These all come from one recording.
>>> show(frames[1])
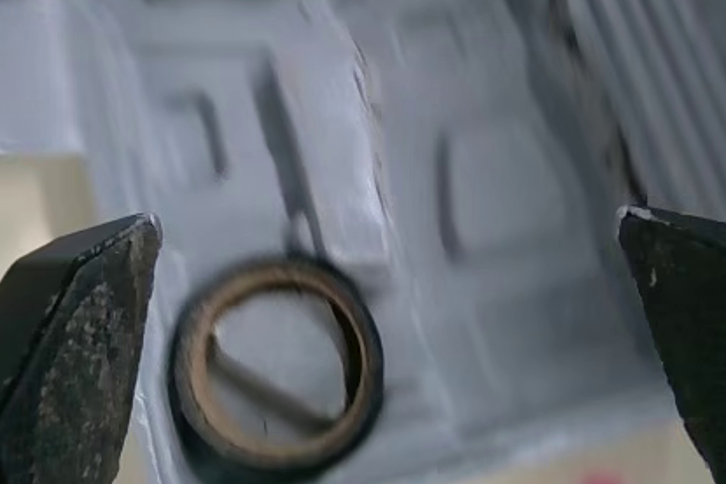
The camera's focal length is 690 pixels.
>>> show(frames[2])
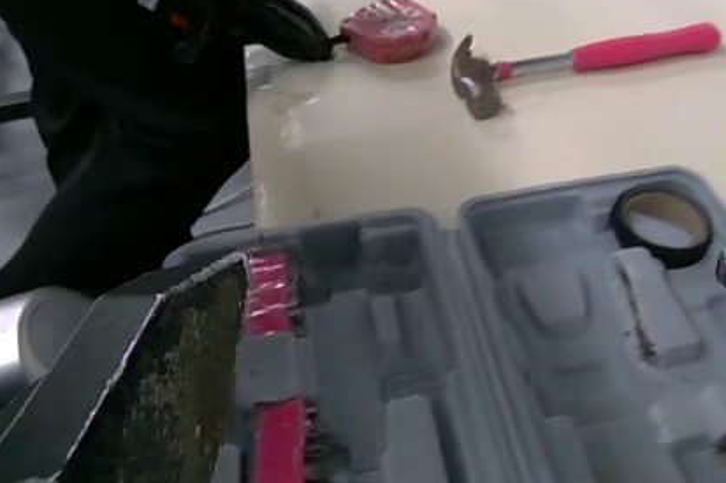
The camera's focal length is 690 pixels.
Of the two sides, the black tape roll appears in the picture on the right.
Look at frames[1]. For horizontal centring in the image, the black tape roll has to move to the right.
